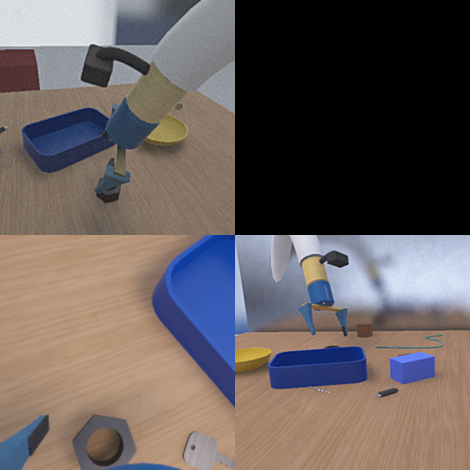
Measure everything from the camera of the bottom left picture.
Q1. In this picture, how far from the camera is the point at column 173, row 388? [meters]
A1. It's roughly 0.226 m from the lens.

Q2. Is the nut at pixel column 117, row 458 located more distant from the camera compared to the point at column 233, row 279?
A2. No

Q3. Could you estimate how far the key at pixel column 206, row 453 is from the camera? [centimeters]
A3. The depth is 21.6 cm.

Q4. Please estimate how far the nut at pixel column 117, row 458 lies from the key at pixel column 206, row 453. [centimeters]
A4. About 7.4 cm.

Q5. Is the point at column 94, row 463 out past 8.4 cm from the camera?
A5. Yes

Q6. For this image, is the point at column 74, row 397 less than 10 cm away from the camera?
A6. No

